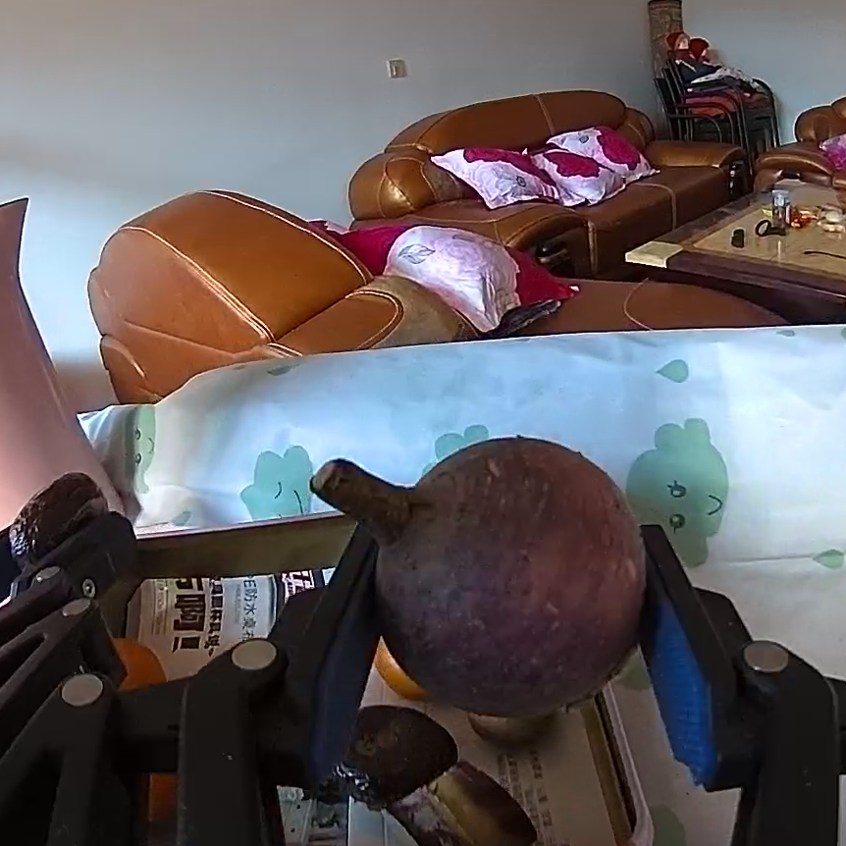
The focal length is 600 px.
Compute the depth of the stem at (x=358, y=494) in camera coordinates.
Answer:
Estimated at 3.5 inches.
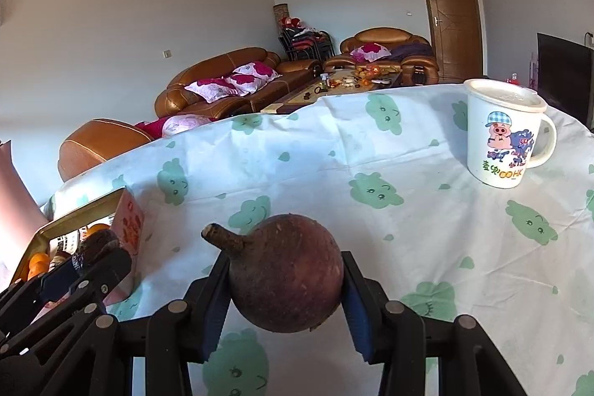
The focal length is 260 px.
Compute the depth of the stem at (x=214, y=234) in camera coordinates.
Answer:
Estimated at 3.4 inches.
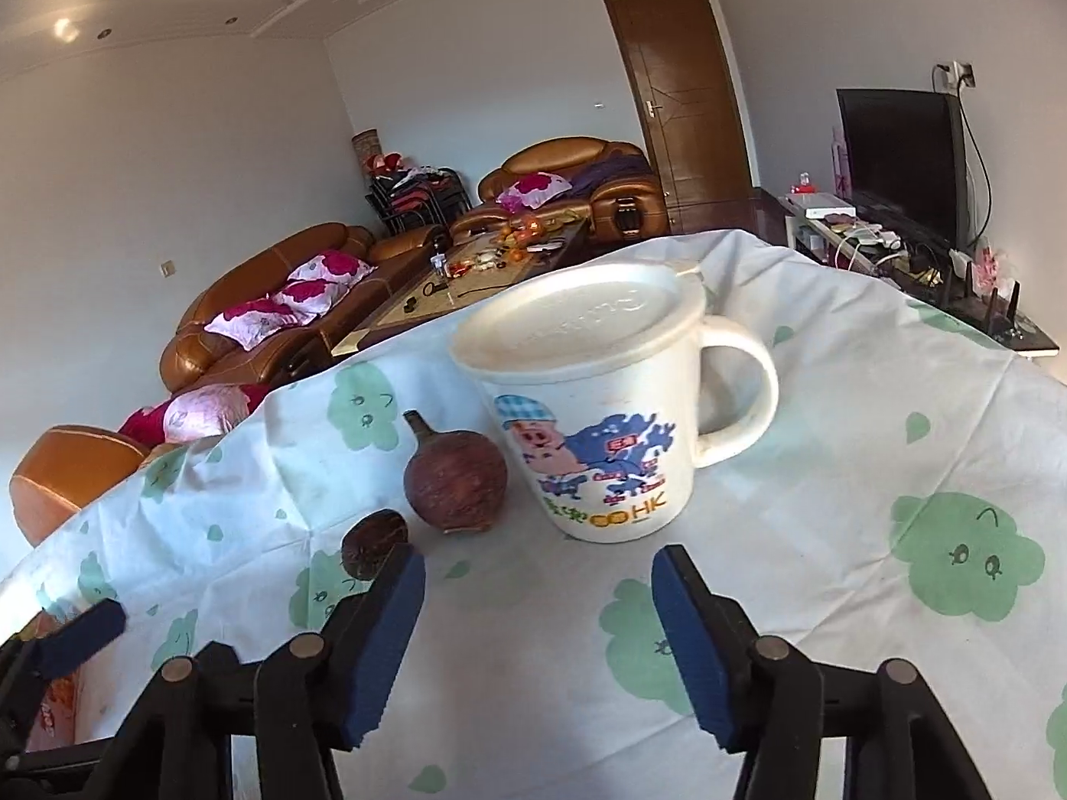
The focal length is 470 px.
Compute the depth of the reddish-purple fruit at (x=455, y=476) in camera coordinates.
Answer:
Estimated at 8.2 inches.
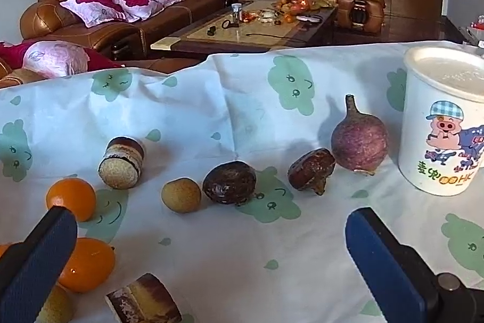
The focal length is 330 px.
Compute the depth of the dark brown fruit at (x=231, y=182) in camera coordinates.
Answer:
Estimated at 8.9 inches.
